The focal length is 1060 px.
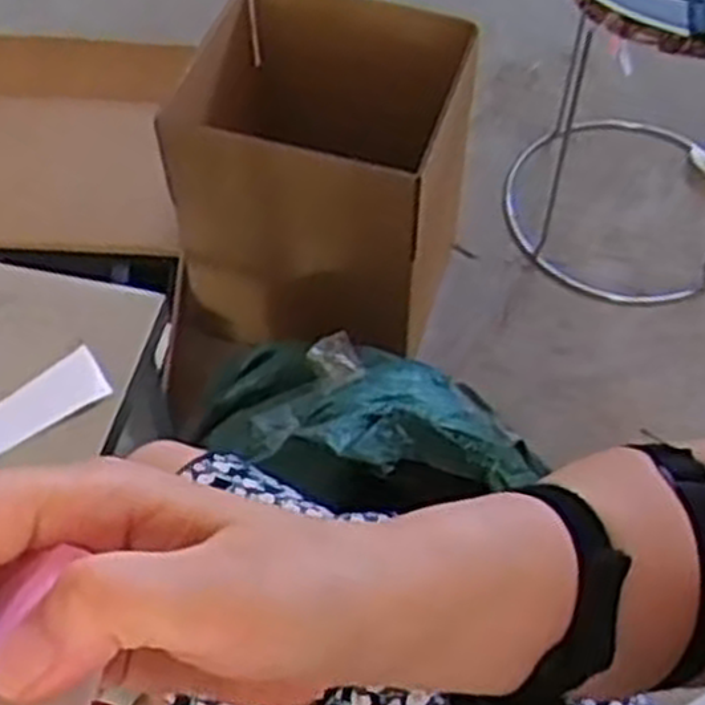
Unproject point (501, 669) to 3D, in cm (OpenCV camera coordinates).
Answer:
(4.9, 10.4, 35.1)

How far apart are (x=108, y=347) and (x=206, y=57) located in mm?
650

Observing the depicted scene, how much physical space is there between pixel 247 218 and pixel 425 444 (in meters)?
0.397

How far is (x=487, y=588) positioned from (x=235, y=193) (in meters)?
0.941

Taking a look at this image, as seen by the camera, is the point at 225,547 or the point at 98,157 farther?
the point at 98,157

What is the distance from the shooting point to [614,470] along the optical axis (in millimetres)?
419

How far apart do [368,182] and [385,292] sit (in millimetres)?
188

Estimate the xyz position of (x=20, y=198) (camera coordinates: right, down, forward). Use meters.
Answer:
(-0.480, -0.223, 1.534)

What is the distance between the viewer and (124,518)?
263 mm

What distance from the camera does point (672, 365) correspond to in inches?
59.53

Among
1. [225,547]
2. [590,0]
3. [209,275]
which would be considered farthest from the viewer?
[209,275]

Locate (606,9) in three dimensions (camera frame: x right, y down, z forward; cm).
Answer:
(29.7, -40.1, 121.0)

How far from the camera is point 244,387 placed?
1.211m

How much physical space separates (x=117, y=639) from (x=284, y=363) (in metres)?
0.945

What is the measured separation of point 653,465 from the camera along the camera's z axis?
0.414 metres

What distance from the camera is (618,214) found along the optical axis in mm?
1702

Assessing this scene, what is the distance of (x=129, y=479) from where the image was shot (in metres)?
0.272

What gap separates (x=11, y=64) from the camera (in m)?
1.727

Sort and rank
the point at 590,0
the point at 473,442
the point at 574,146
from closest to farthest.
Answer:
the point at 473,442 < the point at 590,0 < the point at 574,146

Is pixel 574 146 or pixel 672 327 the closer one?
pixel 672 327

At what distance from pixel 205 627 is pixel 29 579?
0.153 feet

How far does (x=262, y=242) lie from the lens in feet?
4.177
